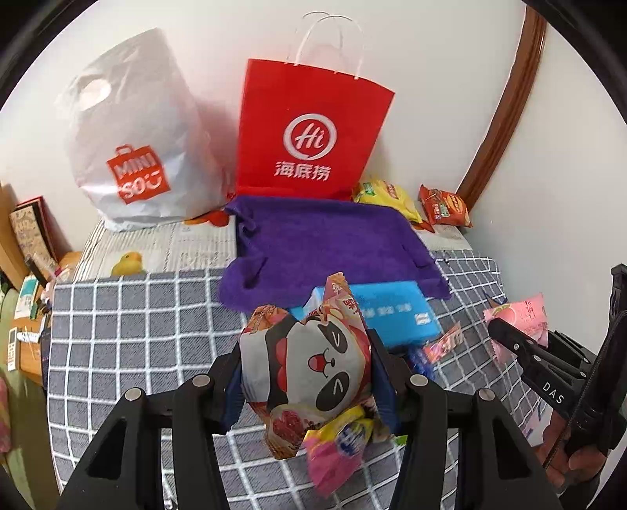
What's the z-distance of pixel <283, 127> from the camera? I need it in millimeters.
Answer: ~321 millimeters.
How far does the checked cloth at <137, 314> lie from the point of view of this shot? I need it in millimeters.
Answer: ~245 millimeters.
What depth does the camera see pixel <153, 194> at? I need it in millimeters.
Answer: ~297 millimeters.
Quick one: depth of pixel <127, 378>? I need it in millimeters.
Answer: ~195 millimeters.
